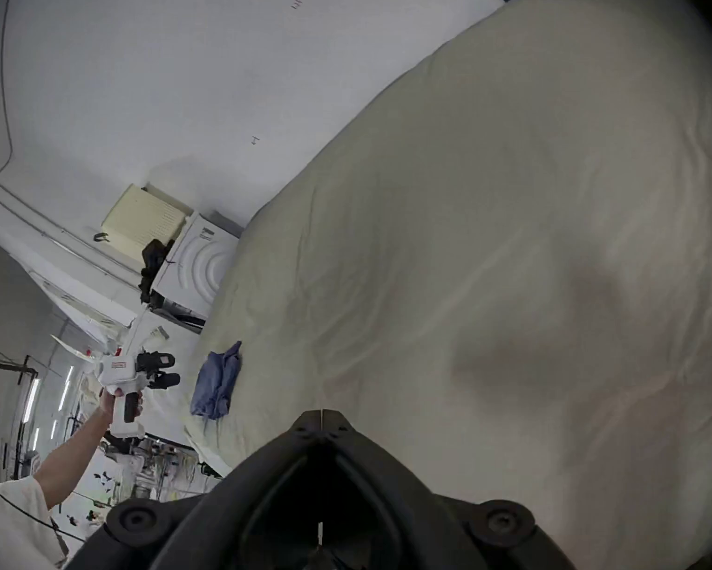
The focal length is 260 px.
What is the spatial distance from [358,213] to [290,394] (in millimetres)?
300

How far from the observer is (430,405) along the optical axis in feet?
0.626

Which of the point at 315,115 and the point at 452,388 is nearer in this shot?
the point at 452,388

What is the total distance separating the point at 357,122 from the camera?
2.616 ft

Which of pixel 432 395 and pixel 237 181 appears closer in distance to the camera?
pixel 432 395

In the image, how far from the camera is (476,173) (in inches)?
10.51

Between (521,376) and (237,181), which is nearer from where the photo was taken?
(521,376)

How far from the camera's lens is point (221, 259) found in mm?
1372

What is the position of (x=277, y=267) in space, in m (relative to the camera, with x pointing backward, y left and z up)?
(-0.622, 0.190, 0.043)

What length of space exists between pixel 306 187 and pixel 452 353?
76.5cm

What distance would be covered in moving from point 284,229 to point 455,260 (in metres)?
0.606

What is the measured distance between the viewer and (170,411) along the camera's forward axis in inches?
35.61

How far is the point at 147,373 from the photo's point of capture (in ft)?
1.472

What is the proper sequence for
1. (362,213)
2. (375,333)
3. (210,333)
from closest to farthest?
(375,333)
(362,213)
(210,333)

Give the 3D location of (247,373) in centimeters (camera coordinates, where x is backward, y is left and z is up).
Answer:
(-47.4, 21.3, -17.5)

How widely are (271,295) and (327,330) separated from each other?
10.57 inches

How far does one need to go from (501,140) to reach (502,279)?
184 millimetres

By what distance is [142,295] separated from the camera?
1088 mm

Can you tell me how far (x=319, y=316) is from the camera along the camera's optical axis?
0.371 meters

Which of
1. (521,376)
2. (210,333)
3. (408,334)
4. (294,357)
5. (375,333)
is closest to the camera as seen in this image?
(521,376)

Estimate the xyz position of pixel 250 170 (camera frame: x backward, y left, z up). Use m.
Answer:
(-1.226, 0.532, 0.603)

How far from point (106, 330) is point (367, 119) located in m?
3.246

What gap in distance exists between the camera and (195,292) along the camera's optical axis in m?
1.197
